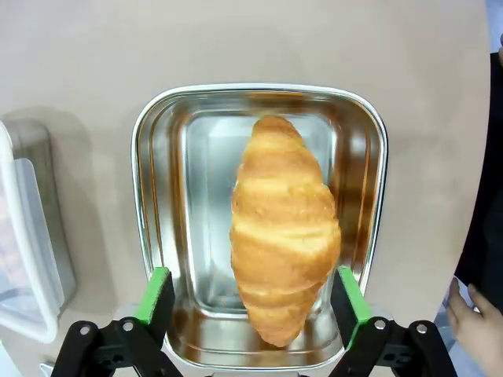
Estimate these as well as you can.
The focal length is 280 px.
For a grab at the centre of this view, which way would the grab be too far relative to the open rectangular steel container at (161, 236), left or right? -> Right
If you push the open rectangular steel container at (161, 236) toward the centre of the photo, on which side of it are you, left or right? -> Left
